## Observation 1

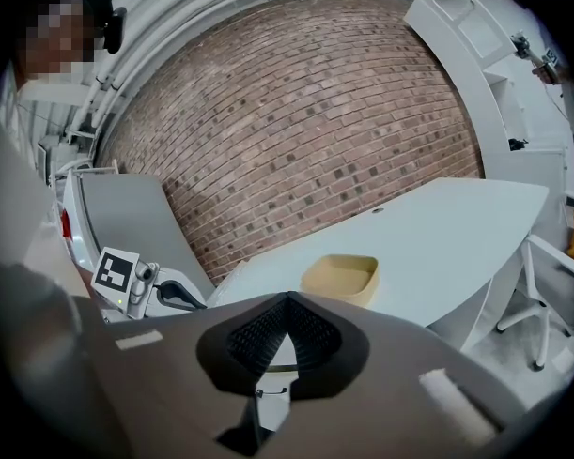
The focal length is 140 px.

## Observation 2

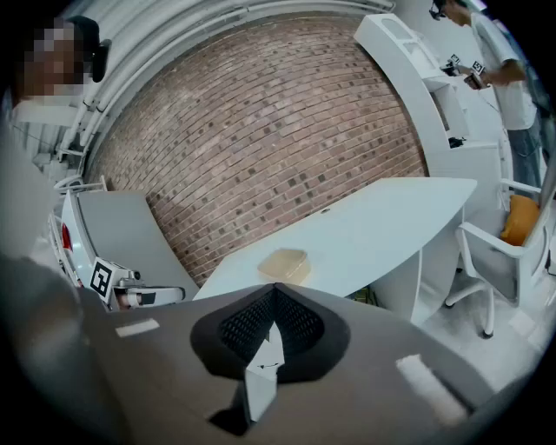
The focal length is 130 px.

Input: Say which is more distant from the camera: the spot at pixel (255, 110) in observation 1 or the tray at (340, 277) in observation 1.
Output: the spot at pixel (255, 110) in observation 1
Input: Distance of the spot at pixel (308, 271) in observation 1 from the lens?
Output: approx. 0.355 metres
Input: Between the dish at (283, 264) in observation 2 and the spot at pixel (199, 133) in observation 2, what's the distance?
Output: approx. 0.918 metres
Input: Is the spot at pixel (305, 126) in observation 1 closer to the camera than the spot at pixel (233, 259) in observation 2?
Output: yes
